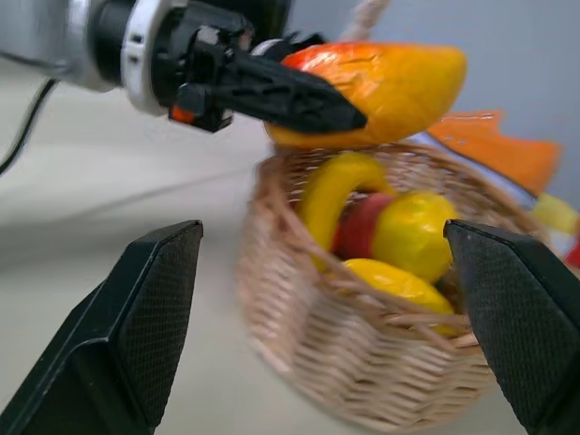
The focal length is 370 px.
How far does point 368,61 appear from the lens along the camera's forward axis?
190 millimetres

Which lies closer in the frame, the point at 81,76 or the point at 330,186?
the point at 81,76

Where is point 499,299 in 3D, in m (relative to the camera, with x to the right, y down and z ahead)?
(0.044, 0.017, 0.077)

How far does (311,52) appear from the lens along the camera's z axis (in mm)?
197

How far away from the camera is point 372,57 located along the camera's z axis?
190mm

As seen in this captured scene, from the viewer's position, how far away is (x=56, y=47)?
17.7cm

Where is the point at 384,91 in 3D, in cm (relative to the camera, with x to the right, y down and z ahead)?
(4.9, -6.6, 19.2)

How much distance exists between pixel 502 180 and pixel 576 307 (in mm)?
346

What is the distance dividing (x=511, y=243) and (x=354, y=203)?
22.2cm

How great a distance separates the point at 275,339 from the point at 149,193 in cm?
19.2

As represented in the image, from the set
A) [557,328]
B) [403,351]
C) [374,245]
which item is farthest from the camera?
[374,245]

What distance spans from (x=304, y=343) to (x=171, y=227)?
0.444ft

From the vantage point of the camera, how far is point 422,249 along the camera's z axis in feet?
0.754

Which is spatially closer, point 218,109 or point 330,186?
point 218,109

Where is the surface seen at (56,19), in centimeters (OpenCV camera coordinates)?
(-10.9, -9.2, 17.0)

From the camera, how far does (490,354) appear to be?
0.081 metres

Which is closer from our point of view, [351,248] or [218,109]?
[218,109]

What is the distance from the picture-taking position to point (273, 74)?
0.579 ft

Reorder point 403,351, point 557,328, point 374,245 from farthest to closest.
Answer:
point 374,245
point 403,351
point 557,328

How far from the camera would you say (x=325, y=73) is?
0.192m

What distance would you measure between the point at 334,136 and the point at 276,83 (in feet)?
0.158

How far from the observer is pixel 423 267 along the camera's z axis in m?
0.235

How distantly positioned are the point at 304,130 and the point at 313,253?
6.7 centimetres
